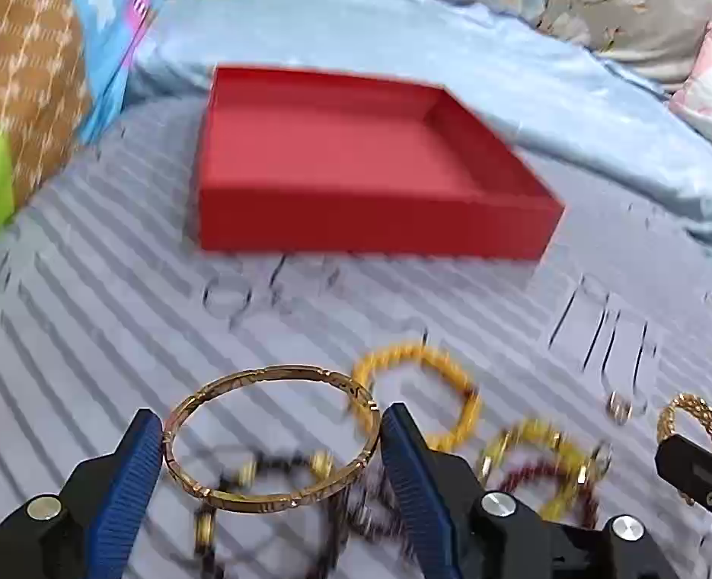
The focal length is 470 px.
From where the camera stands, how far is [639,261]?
1.247 ft

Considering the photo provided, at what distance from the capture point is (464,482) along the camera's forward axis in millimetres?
85

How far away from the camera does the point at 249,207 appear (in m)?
0.252

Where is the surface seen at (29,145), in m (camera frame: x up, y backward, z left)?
(0.109, -0.271, 0.235)

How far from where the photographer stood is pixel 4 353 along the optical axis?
18.2 centimetres

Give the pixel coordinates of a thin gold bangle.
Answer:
(207, 404)

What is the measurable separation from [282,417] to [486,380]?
4.34 inches

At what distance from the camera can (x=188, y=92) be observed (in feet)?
1.505

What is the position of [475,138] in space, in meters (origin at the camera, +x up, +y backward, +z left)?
(0.138, -0.412, -0.115)

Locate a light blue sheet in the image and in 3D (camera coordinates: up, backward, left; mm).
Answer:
(611, 126), at (242, -611, -401)

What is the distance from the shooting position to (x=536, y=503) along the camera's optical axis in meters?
0.194

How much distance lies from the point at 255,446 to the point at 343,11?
2.816ft

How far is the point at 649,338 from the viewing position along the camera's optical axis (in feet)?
0.983

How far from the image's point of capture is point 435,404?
0.224 m

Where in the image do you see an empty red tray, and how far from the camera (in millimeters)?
[375, 240], 287 millimeters

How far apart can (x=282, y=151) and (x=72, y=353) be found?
0.821 feet

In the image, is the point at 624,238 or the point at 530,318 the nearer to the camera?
the point at 530,318

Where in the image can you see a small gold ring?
(620, 407)

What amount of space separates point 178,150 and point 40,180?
0.388 ft

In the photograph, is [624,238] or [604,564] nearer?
[604,564]
